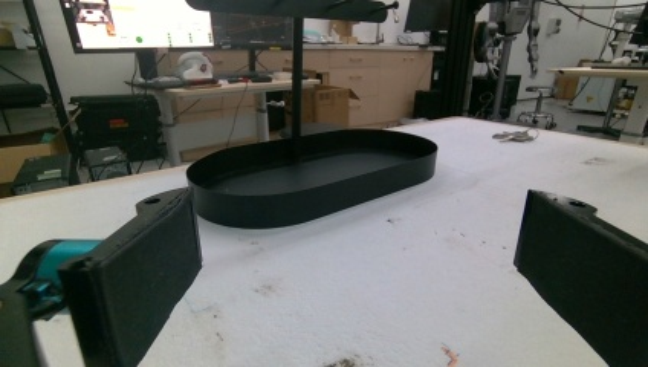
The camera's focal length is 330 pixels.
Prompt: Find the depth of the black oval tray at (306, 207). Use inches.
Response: Around 11.0 in.

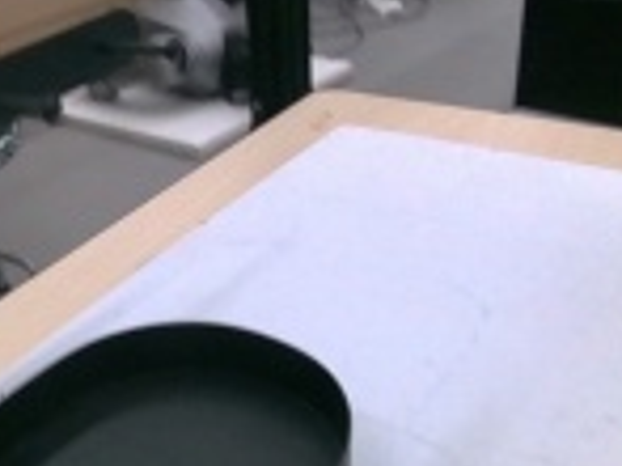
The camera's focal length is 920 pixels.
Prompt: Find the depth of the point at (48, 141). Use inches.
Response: Around 96.8 in.

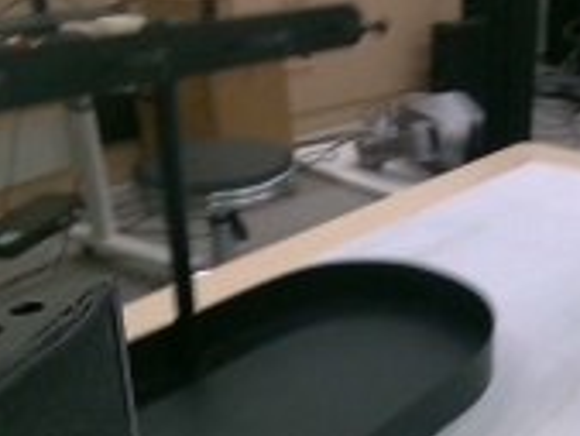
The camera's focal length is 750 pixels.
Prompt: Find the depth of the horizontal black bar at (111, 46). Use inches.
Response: Around 13.4 in.

